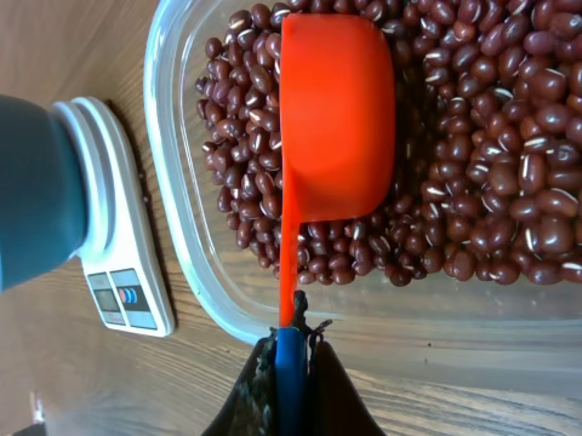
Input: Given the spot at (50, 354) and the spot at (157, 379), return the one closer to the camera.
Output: Going with the spot at (157, 379).
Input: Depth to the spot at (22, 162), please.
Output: About 28.2 cm from the camera.
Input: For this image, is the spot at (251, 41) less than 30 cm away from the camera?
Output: yes
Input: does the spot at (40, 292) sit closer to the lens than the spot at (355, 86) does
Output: no
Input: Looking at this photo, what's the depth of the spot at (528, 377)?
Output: Close to 13.4 cm.
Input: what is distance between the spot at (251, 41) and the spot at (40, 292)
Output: Approximately 78.3 cm.
